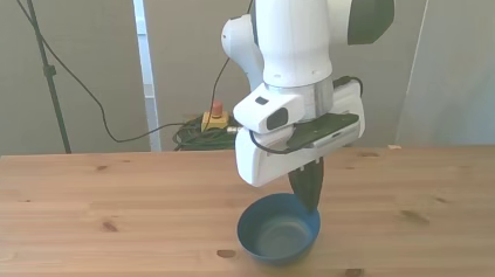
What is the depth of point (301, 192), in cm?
66.1
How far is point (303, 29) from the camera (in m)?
0.512
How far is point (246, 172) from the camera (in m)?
0.597
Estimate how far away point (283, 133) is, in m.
0.580
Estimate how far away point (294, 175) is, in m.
0.650
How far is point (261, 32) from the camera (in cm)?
53.6
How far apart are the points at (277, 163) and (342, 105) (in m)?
0.119
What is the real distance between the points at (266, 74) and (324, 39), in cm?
8.0
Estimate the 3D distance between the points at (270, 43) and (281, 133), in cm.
11.0
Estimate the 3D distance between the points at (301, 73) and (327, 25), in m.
0.060
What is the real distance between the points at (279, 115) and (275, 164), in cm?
7.6
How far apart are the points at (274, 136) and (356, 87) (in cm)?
15.8
